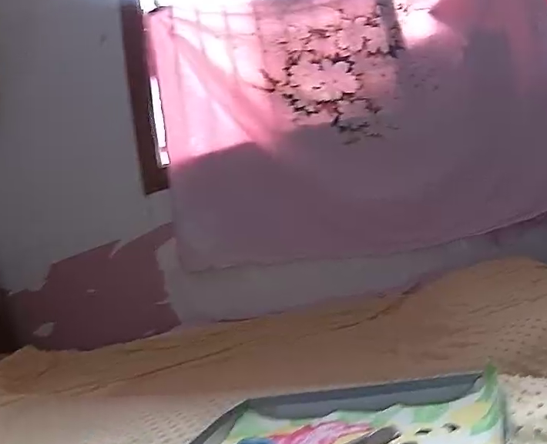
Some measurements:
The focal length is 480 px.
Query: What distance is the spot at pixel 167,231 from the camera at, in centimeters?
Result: I'd estimate 156.1 centimeters.
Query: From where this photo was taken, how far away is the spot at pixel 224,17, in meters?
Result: Looks like 1.519 meters.
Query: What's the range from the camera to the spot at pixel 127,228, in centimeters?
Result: Depth: 160.8 centimeters.
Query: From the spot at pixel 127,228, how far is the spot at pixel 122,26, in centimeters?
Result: It's about 76.2 centimeters.
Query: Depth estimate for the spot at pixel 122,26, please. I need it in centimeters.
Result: Somewhere near 160.6 centimeters.
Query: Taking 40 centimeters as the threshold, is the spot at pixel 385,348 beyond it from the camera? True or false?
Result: true
